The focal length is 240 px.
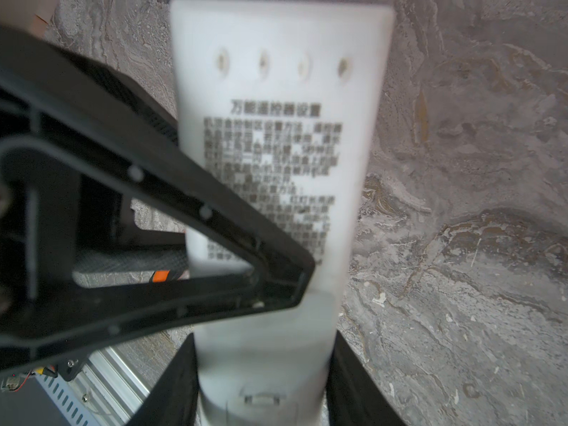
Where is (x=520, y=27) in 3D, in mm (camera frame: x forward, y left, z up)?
(237, -212, 157)

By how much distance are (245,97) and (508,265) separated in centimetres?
28.9

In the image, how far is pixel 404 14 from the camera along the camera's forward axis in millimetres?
250

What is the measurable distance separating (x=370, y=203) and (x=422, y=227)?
0.169 ft

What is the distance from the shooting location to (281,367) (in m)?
0.08

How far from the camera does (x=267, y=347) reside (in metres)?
0.07

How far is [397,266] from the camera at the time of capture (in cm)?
25.1

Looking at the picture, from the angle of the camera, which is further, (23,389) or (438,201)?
(23,389)

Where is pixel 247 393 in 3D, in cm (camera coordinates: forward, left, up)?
(7.7, 1.2, -5.5)

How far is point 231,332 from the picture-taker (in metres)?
0.07

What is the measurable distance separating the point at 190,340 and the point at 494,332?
10.99 inches

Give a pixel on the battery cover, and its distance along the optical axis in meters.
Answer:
(266,324), 0.070 meters

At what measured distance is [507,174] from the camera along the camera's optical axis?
0.24m

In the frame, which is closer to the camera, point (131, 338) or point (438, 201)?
point (131, 338)

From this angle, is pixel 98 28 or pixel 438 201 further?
pixel 98 28

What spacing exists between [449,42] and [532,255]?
0.649 feet

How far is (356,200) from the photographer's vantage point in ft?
0.20

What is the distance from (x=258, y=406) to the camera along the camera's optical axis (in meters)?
0.08
